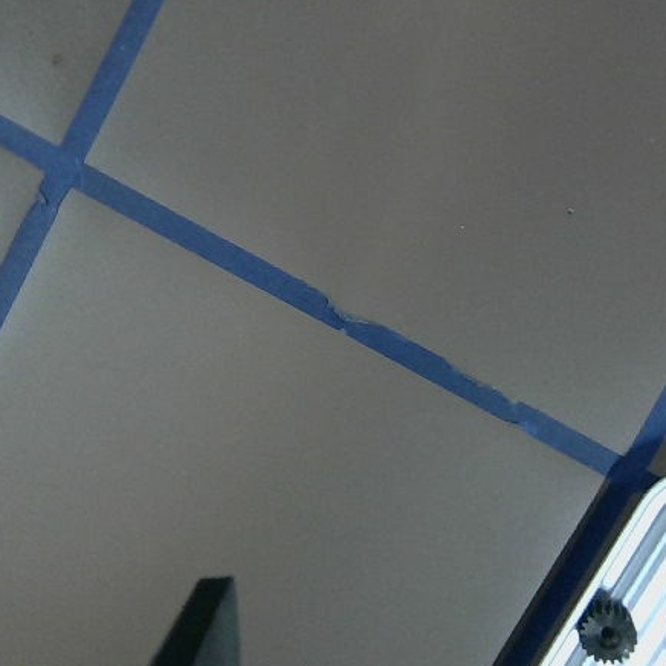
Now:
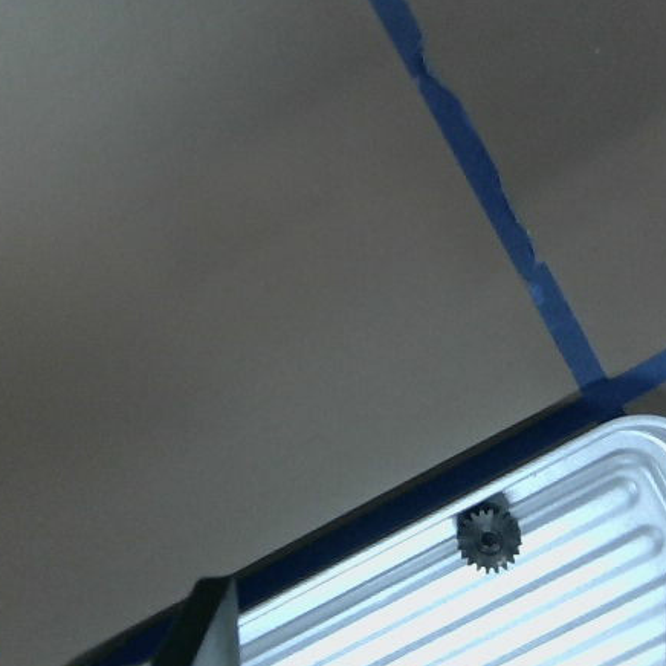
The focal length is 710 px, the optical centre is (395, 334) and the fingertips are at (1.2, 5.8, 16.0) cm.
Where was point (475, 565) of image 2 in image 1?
[608, 661]
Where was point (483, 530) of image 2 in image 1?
[599, 629]
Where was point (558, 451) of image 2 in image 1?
[622, 533]
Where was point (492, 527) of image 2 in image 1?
[605, 625]
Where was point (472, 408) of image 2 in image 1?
[535, 538]
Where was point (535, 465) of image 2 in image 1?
[612, 552]
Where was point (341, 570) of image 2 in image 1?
out of view
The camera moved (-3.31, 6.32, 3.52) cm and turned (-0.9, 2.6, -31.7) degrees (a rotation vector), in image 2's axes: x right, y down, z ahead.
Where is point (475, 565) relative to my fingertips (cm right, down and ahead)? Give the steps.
Match in image 1: (608, 661)
Lens distortion: small
Corrected for the turn = (608, 661) rotated by (0.9, -2.6, 31.7) degrees = (377, 699)
Shift in y = 699 - 565 = 134 px
Pixels from centre = 699 - 334 = 365 px
Depth = (focal length * move down - pixels from centre * move ahead) / shift = (710 * 6.32 - 365 * 3.52) / 134 = (4487.2 - 1284.8) / 134 = 3202.4 / 134 = 23.9 cm
Right of the camera = (x - centre x) * depth / focal length = (475 - 395) * 23.9 / 710 = 2.7 cm
Down from the camera = (y - centre y) * depth / focal length = (565 - 334) * 23.9 / 710 = 7.8 cm
Offset = (right, down, depth) - fingertips = (2.7, 7.8, 23.9) - (1.2, 5.8, 16.0) = (1.5, 2.0, 7.9) cm
Between the fingers? no
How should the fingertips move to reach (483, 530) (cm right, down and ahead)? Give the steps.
Match in image 1: (599, 629)
Lens distortion: small
Corrected for the turn = (599, 629) rotated by (0.9, -2.6, 31.7) degrees = (386, 668)
Shift in y = 668 - 530 = 138 px
Pixels from centre = 668 - 334 = 334 px
Depth = (focal length * move down - pixels from centre * move ahead) / shift = (710 * 6.32 - 334 * 3.52) / 138 = (4487.2 - 1175.68) / 138 = 3311.52 / 138 = 24.0 cm
Right of the camera = (x - centre x) * depth / focal length = (483 - 395) * 24.0 / 710 = 3.0 cm
Down from the camera = (y - centre y) * depth / focal length = (530 - 334) * 24.0 / 710 = 6.6 cm
Offset = (right, down, depth) - fingertips = (3.0, 6.6, 24.0) - (1.2, 5.8, 16.0) = (1.8, 0.8, 8.0) cm
Between the fingers? no
